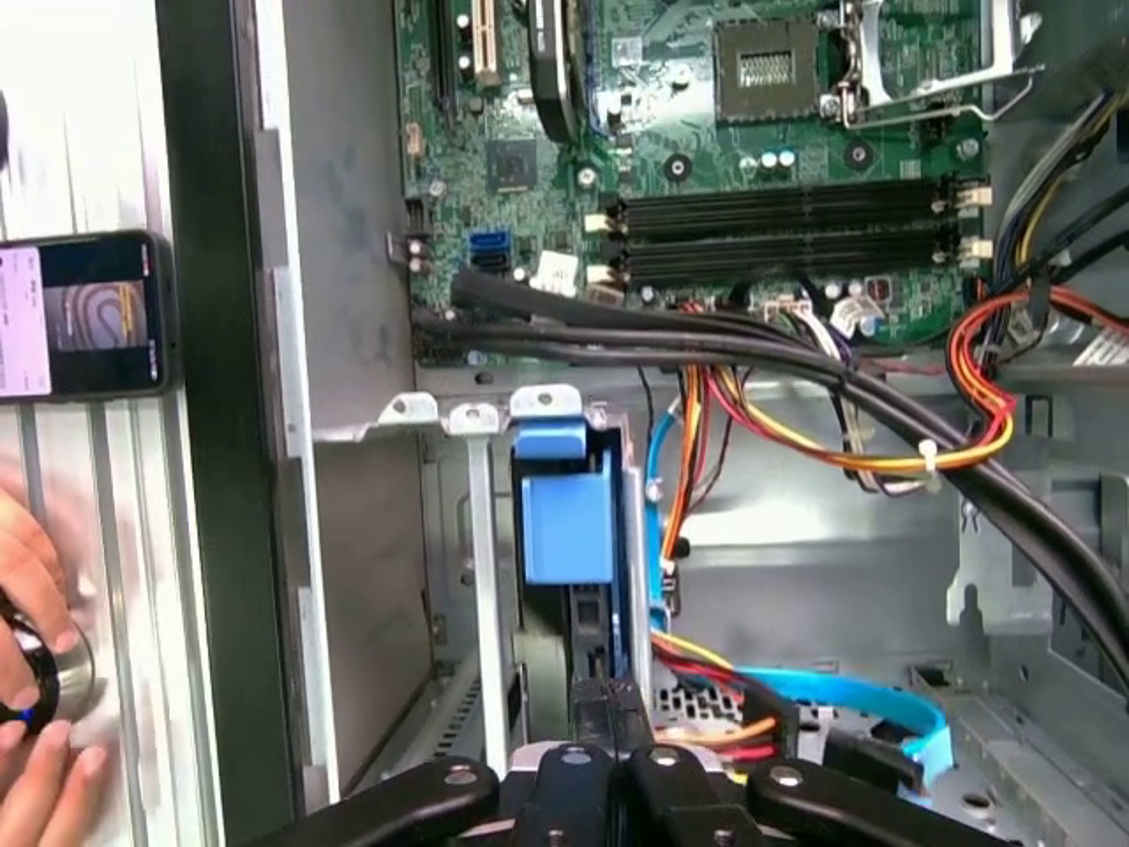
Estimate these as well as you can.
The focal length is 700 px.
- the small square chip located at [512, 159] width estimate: 2 cm
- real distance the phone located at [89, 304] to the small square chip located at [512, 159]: 22 cm
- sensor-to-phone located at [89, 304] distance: 34 cm
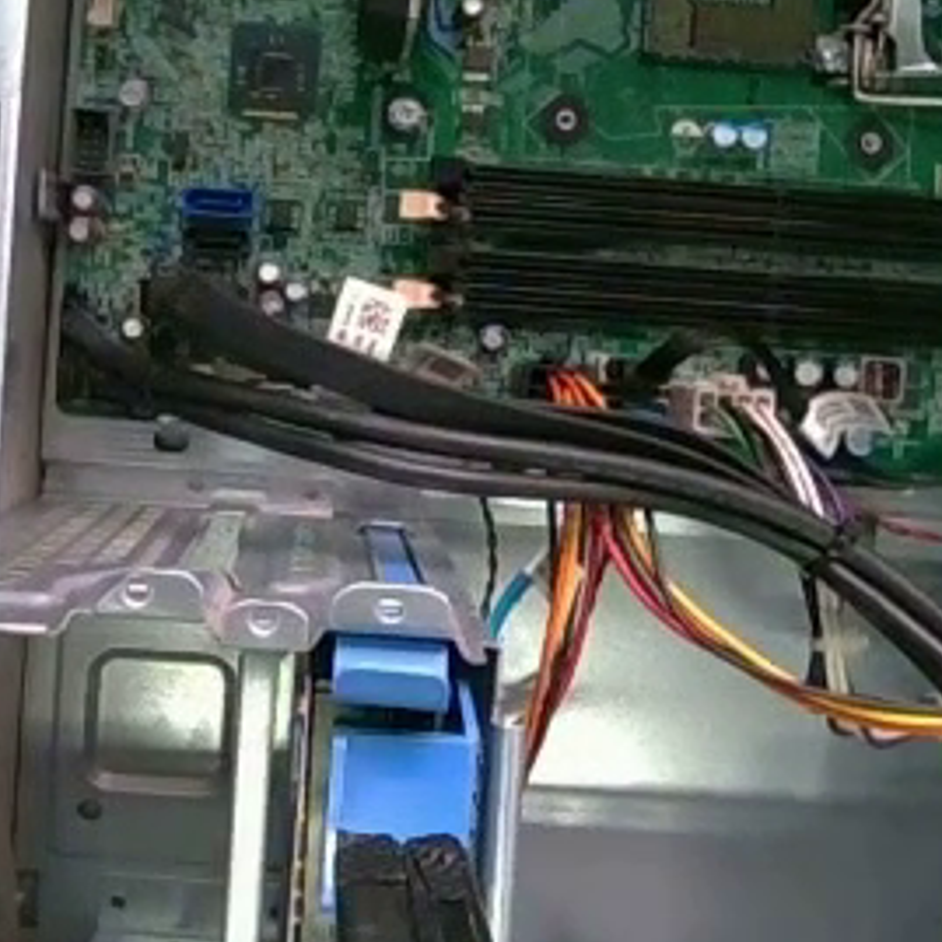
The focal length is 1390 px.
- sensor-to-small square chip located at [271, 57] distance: 33 cm
